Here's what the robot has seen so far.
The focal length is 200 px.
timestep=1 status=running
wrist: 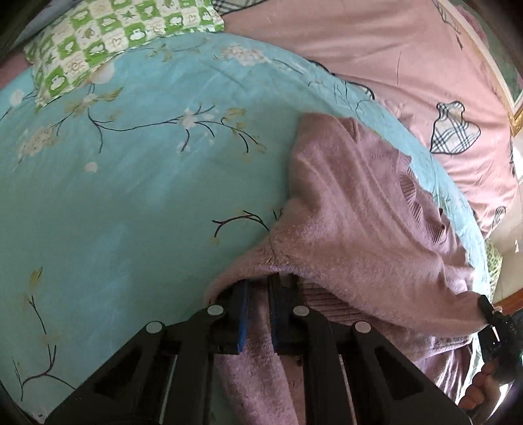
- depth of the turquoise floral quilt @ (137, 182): 5.4 in
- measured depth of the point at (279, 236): 5.0 in
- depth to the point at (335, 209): 6.0 in
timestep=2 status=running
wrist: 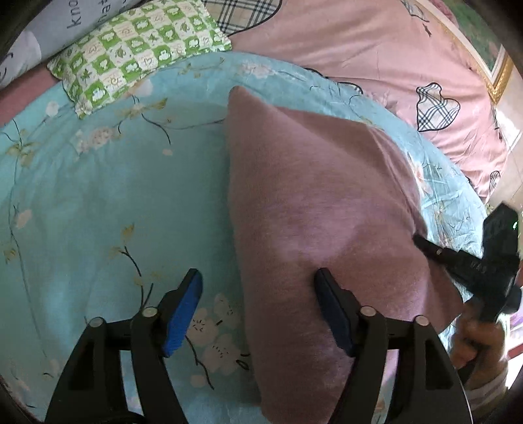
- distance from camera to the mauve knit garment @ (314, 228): 4.8 in
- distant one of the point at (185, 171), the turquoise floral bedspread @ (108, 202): the point at (185, 171)
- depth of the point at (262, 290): 4.2 in
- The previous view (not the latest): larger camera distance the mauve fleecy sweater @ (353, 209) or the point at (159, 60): the point at (159, 60)
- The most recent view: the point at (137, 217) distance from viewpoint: 5.9 in
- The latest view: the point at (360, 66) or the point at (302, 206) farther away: the point at (360, 66)
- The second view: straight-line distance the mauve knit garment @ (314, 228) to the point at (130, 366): 6.2 in
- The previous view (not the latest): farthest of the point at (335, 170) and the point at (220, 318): the point at (335, 170)
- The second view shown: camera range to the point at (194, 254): 5.9 in
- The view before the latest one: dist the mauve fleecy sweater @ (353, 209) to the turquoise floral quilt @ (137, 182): 7.3 in
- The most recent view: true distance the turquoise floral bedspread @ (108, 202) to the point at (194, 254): 3.9 in
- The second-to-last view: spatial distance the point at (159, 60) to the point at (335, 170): 11.5 in
